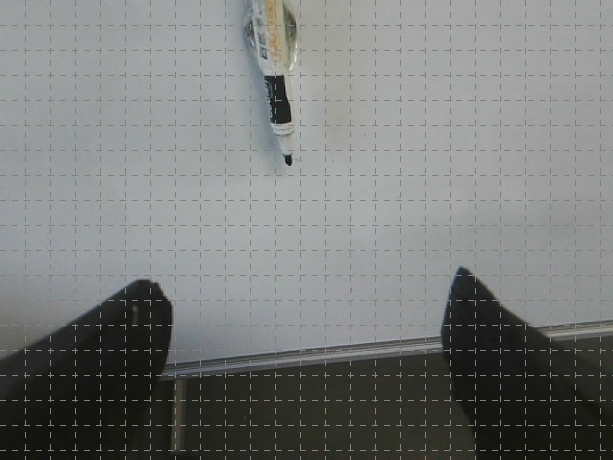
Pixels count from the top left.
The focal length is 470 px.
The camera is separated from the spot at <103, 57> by 0.281 m.
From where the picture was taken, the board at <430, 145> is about 0.312 m away.
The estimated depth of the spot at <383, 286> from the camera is 0.369 m.
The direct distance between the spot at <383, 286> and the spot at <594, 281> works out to 0.165 m.
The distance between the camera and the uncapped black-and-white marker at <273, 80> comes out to 0.264 m.
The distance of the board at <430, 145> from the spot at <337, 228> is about 0.088 m.
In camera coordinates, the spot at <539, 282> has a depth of 0.370 m.
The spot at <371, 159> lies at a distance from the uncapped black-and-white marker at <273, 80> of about 0.090 m.
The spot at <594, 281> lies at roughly 0.370 m from the camera.
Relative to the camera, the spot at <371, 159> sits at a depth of 0.316 m.
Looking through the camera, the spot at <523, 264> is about 0.361 m away.
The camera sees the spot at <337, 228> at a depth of 0.342 m.
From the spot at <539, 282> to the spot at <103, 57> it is 0.348 m.
